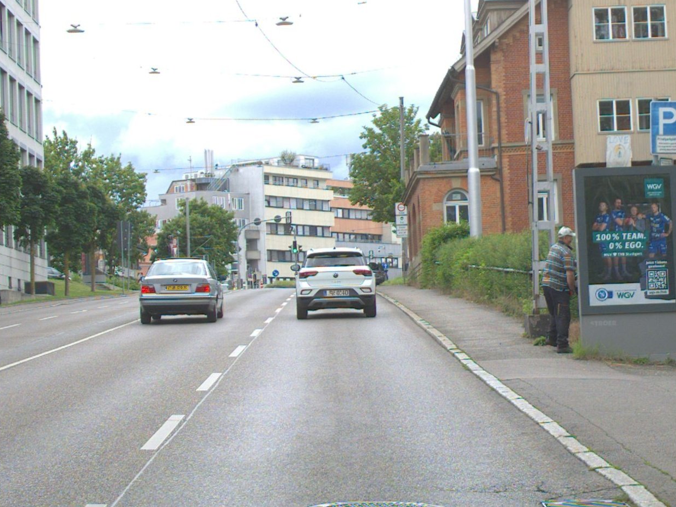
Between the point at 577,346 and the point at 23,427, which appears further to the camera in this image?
the point at 577,346

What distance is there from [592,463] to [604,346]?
11.5 meters

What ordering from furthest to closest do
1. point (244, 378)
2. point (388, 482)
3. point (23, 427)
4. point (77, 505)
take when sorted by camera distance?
point (244, 378) → point (23, 427) → point (388, 482) → point (77, 505)

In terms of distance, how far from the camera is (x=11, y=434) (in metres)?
15.6

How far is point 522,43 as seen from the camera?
72.8 metres

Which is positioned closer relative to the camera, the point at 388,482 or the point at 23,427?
the point at 388,482

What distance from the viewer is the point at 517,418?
16.9 meters

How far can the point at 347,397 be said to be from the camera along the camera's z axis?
19.2 metres

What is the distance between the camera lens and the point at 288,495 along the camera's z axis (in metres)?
11.6

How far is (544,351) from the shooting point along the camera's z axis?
1029 inches

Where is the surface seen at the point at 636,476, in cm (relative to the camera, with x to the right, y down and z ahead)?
(198, 147, 1237)

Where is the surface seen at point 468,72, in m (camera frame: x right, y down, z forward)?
(5.09, -7.03, 73.14)

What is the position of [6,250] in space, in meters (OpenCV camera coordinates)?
(-13.60, -0.10, 76.75)

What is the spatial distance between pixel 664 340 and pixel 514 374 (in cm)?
352

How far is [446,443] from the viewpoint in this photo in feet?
48.3

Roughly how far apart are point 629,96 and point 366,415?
183ft

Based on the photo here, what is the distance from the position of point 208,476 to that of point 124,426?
3636 millimetres

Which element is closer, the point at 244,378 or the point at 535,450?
the point at 535,450

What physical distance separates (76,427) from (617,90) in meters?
57.3

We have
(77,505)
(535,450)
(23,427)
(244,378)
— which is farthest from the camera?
(244,378)

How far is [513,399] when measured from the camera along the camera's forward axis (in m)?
18.9

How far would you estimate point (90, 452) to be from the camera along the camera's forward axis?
46.2 ft

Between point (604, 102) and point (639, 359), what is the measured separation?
156 feet
